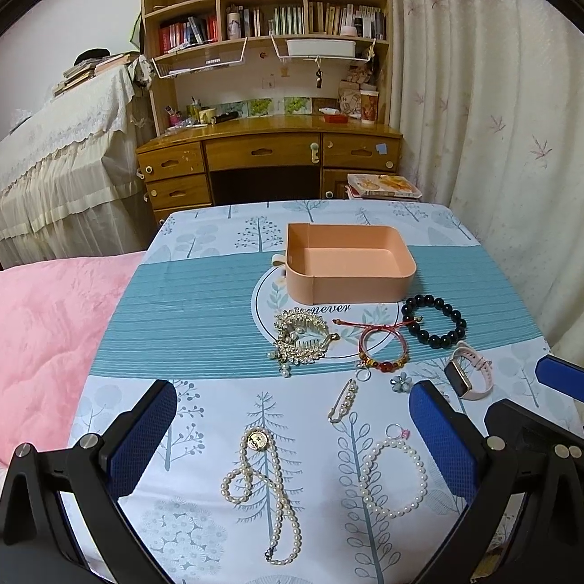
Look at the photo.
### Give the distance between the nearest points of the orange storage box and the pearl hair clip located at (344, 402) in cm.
11 centimetres

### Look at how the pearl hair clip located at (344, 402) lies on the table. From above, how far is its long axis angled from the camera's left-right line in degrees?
59°

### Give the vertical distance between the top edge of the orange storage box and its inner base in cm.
5 centimetres

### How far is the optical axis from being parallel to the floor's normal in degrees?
46°

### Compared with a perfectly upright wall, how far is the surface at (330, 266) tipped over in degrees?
89°

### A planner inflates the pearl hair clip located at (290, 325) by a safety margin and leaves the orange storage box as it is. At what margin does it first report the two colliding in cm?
1 centimetre

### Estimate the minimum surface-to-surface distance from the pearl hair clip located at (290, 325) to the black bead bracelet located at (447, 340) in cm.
9 centimetres

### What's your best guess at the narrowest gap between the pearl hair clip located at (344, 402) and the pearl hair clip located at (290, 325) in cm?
4 centimetres

